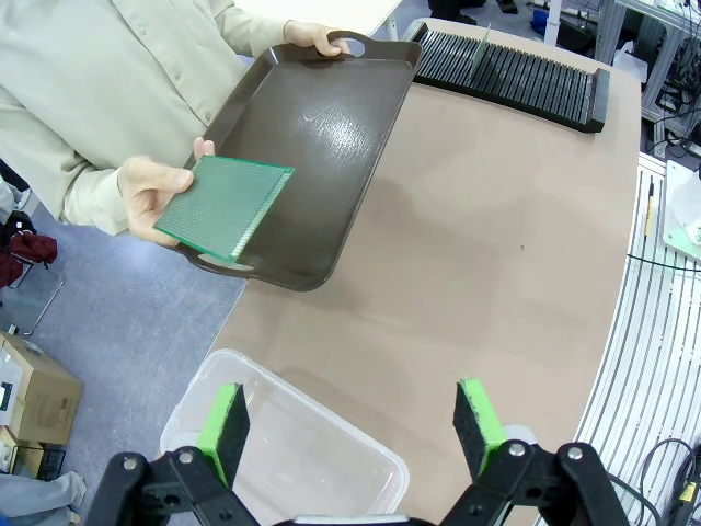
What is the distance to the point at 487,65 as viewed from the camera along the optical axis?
2.468 ft

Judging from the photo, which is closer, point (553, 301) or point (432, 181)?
point (553, 301)

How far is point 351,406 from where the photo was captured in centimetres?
56.7

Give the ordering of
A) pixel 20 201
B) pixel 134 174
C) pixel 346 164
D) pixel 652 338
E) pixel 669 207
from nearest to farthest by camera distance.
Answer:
pixel 134 174
pixel 346 164
pixel 652 338
pixel 669 207
pixel 20 201

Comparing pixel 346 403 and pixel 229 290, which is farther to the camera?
pixel 229 290

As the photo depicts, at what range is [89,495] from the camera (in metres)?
1.402

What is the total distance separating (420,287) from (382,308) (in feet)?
0.220

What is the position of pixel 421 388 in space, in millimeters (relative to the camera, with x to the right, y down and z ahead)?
(102, 176, 556)

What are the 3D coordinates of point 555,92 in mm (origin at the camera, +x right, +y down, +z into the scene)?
(425, -365, 690)

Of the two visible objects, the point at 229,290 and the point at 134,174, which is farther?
the point at 229,290

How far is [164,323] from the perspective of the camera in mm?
1666

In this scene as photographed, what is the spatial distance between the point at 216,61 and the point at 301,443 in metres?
0.628

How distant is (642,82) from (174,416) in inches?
87.62

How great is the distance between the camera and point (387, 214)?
2.217 ft

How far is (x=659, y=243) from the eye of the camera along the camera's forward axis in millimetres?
678

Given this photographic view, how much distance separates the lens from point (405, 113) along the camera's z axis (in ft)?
2.478

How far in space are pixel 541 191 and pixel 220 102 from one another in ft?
1.891

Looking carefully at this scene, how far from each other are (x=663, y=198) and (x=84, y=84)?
3.741 ft

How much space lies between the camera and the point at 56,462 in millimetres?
1464

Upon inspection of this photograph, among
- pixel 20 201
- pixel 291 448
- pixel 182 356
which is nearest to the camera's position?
pixel 291 448

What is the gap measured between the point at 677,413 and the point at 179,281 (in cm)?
188.8

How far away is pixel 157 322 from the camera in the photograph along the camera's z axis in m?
1.676

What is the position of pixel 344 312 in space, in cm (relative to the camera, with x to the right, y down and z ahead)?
(-1.1, 7.0, 62.4)
